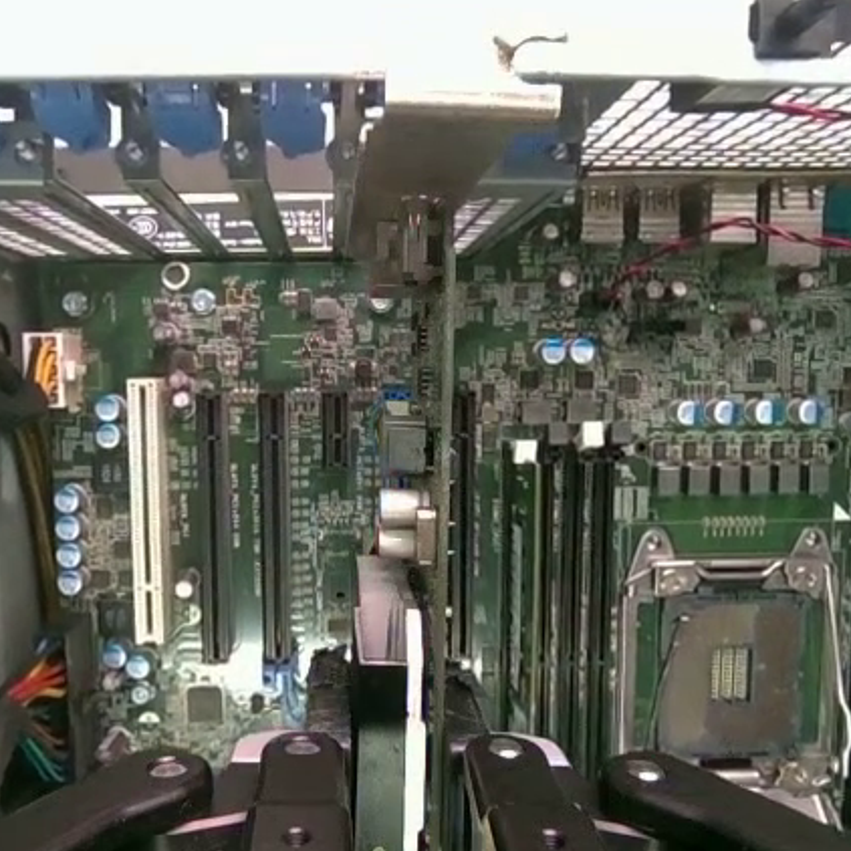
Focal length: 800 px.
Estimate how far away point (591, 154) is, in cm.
20.9
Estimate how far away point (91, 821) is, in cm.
8.7
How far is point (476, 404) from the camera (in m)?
0.265
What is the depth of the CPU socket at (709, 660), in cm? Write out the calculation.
Real span ≈ 7.9 cm
Edge pixels: (618, 660), (839, 660)
Span in pixels = 839 - 618 = 221 px
Distance = focal length · real span / span in pixels = 800 · 7.9 / 221 = 28.6 cm
